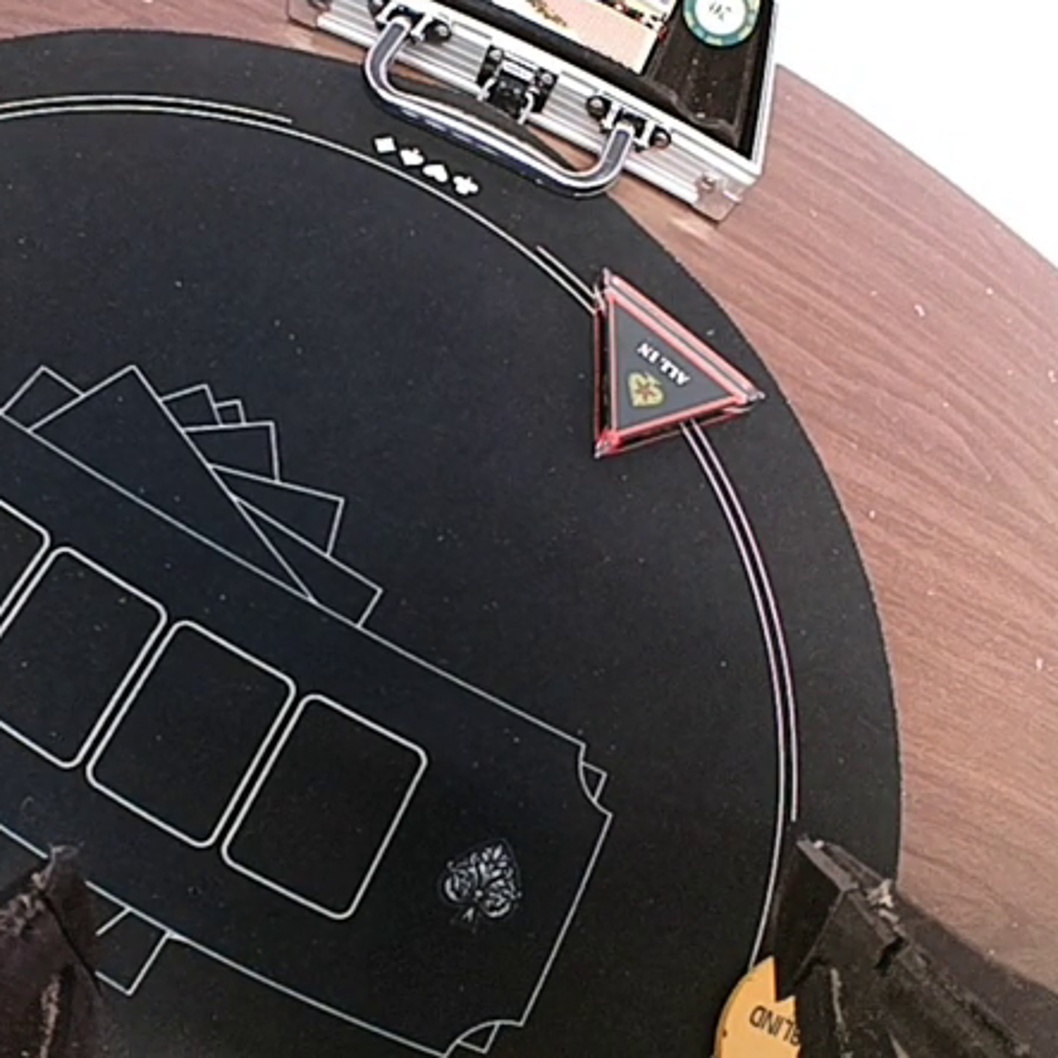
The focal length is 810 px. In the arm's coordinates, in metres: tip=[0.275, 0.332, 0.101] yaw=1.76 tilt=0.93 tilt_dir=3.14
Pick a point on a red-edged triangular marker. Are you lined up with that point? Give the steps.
Red-edged triangular marker: at (665, 378)
Going straight down, the gripper lands at: (350, 896)
Offset right in the picture ~ 0.096 m
Offset up in the picture ~ 0.150 m
Picture right, in the arm's axes = (cos(yaw), sin(yaw)) = (cos(1.76), sin(1.76)) = (-0.188, 0.982)
Picture up, in the arm's axes = (-sin(yaw), cos(yaw)) = (-0.982, -0.188)
Move = offset right * picture right + offset up * picture up = 0.096 * (-0.188, 0.982) + 0.150 * (-0.982, -0.188) = (-0.165, 0.066) m
New position = tip + move = (0.275, 0.332) + (-0.165, 0.066) = (0.110, 0.398) m
Distance to move = sqrt((-0.165)**2 + 0.066**2) = 0.178 m
Lined up (within 0.02 m)? 0.178 >= 0.02, so no
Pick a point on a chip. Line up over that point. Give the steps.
Chip: at (722, 1)
Going straight down, the gripper lands at: (350, 896)
Offset right in the picture ~ 0.176 m
Offset up in the picture ~ 0.394 m
Picture right, in the arm's axes = (cos(yaw), sin(yaw)) = (cos(1.76), sin(1.76)) = (-0.188, 0.982)
Picture up, in the arm's axes = (-sin(yaw), cos(yaw)) = (-0.982, -0.188)
Move = offset right * picture right + offset up * picture up = 0.176 * (-0.188, 0.982) + 0.394 * (-0.982, -0.188) = (-0.420, 0.099) m
New position = tip + move = (0.275, 0.332) + (-0.420, 0.099) = (-0.145, 0.431) m
Distance to move = sqrt((-0.420)**2 + 0.099**2) = 0.432 m
Lined up before moving (within 0.02 m)? 0.432 >= 0.02, so no
